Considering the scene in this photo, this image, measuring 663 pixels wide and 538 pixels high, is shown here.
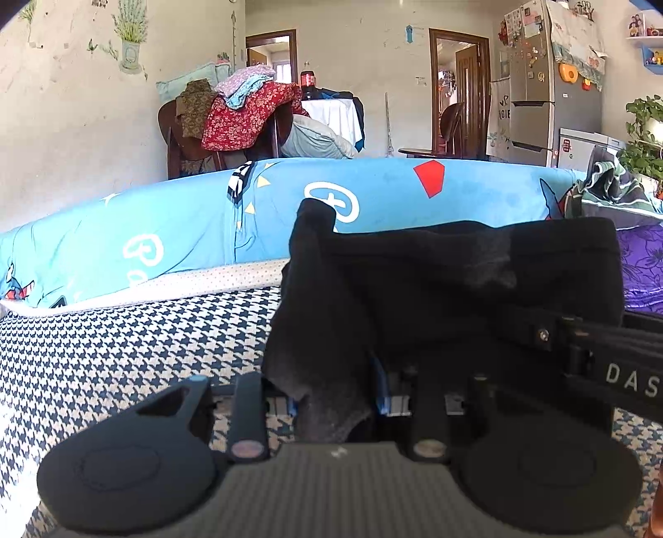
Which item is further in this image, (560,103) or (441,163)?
(560,103)

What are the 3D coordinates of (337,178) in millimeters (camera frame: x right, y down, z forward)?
(-1, -171, 473)

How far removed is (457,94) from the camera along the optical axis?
375.5 cm

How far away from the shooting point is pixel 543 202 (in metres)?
0.525

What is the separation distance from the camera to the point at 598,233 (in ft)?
0.359

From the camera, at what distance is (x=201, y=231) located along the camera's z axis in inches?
17.81

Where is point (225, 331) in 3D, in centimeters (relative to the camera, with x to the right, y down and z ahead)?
(-14.5, 5.9, 37.6)

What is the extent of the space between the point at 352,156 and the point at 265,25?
346.0 cm

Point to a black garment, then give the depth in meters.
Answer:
(435, 282), 0.152 meters

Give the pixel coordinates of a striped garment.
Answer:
[613, 190]

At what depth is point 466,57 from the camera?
3378 millimetres

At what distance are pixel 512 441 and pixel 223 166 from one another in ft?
5.146

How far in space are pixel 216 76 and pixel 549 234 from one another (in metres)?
1.540

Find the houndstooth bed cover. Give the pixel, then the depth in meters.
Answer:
[124, 344], 0.352 meters

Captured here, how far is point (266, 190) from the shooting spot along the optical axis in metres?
0.458

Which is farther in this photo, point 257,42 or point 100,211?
point 257,42

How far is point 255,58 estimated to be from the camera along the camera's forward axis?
11.221 ft

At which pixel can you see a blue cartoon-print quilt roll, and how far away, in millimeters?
(207, 224), 452 millimeters

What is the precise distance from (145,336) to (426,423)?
41.8 cm

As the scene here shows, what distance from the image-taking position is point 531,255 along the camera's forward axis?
0.129m
